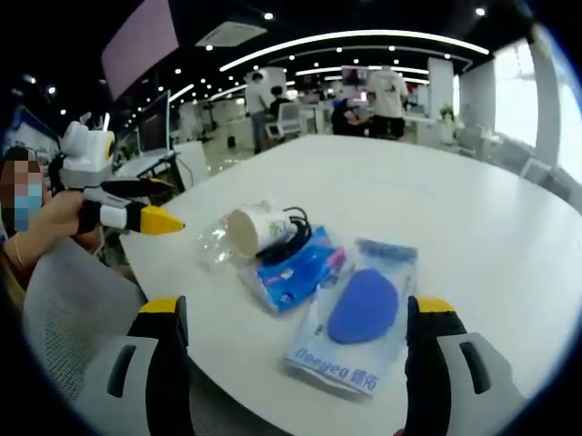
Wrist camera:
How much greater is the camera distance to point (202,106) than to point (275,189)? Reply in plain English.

With point (275,189) set to zero depth, point (202,106) sits at 385 centimeters.

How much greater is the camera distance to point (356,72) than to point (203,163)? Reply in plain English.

With point (203,163) set to zero depth, point (356,72) sits at 46 centimeters.

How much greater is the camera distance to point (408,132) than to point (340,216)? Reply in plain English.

With point (340,216) set to zero depth, point (408,132) sits at 210 centimeters.

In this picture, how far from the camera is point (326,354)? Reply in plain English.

In this image, the depth of point (326,354) is roughly 16 centimeters.

